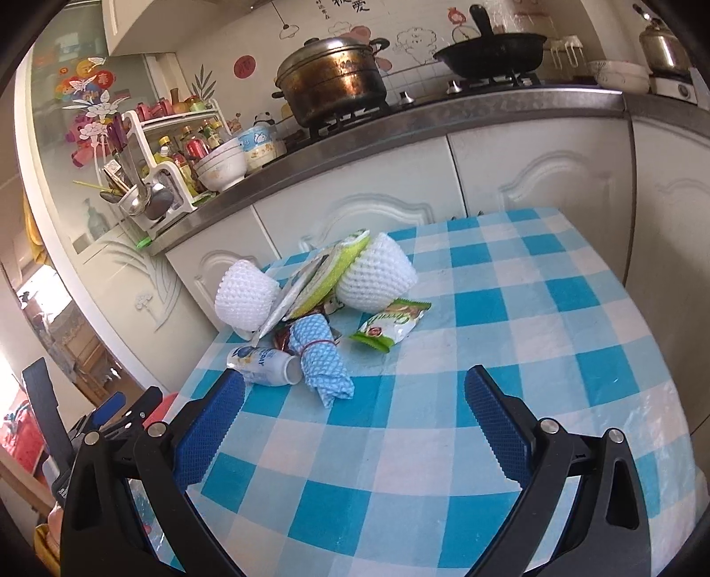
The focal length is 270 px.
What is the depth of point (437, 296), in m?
0.32
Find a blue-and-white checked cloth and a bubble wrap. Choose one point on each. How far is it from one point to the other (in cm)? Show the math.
Blue-and-white checked cloth: pixel (390, 481), depth ~ 16.5 cm
Bubble wrap: pixel (380, 275), depth ~ 28.9 cm
Offset in the image plane ~ 15.8 cm
Depth offset = 28.9 - 16.5 = 12.4 cm
Total distance = sqrt(offset in the image plane**2 + depth offset**2) = sqrt(15.8**2 + 12.4**2) = 20.1 cm
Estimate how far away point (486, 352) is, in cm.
22.8
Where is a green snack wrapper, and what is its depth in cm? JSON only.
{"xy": [390, 325], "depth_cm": 27.0}
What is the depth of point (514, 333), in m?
0.23
